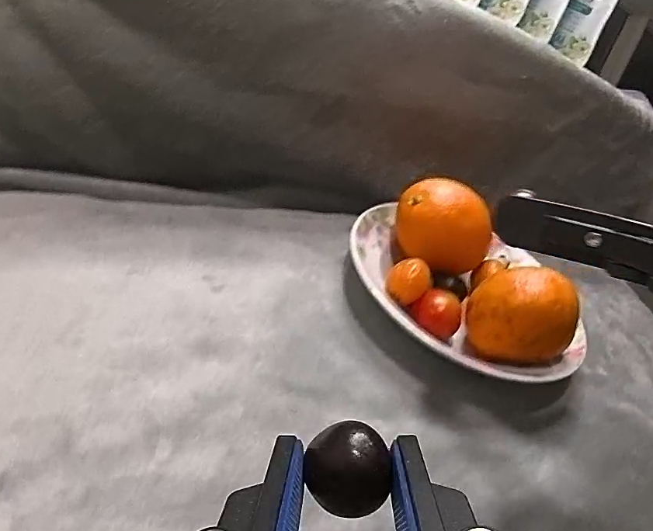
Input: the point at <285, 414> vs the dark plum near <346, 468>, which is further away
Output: point at <285, 414>
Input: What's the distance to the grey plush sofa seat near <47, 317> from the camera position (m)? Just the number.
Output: 0.212
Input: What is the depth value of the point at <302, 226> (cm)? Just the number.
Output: 35.2
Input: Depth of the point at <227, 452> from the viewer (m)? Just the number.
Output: 0.188
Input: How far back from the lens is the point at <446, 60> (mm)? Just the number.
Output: 324
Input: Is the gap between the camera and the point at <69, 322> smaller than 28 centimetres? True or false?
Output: true
